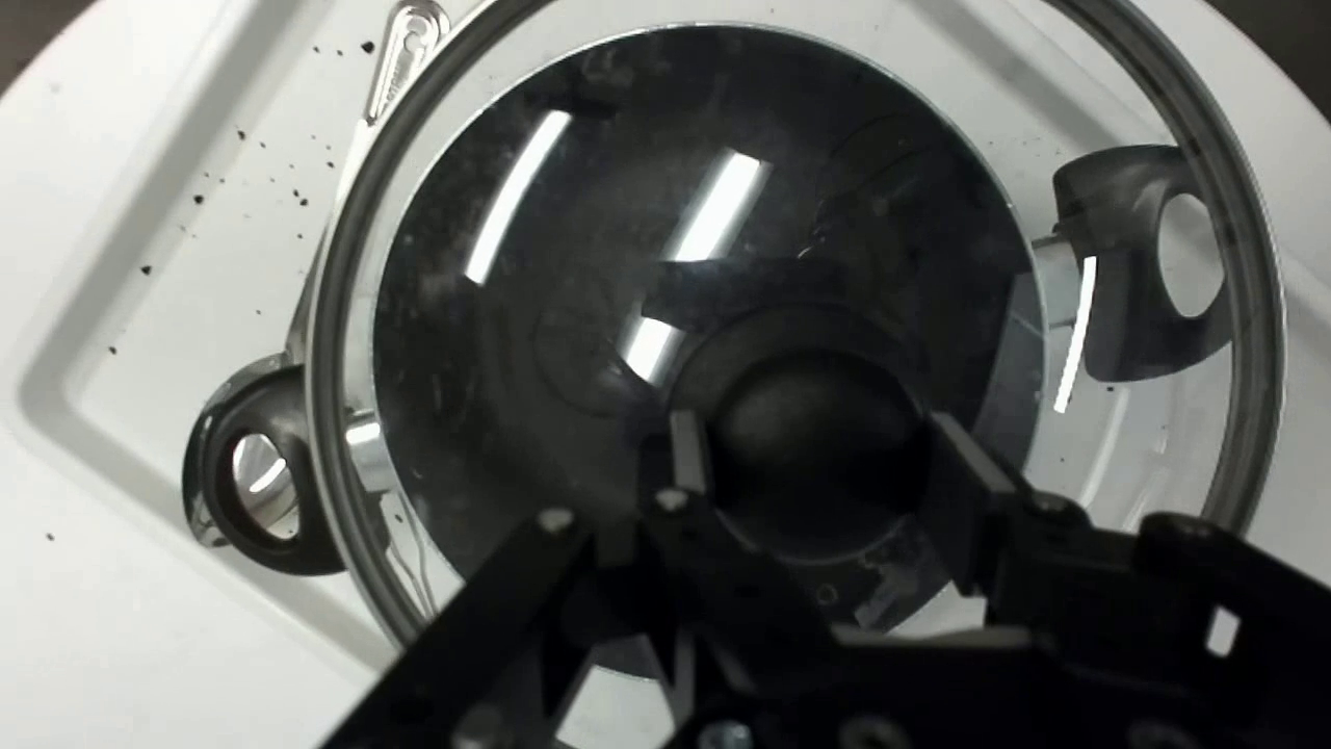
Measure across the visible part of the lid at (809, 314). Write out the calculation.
Physical size ≈ 25.4 cm
Edge pixels: (312, 324), (1279, 305)
Apparent size = √((1279 - 312)² + (324 - 305)²) = 967 px
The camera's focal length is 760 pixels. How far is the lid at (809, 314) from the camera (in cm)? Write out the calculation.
Distance = focal length · physical size / apparent size = 760 · 25.4 / 967 = 20.0 cm
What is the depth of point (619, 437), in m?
0.210
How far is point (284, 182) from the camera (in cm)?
39.9
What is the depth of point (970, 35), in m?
0.353
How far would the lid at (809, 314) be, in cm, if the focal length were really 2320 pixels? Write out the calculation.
Distance = focal length · physical size / apparent size = 2320 · 25.4 / 967 = 60.9 cm
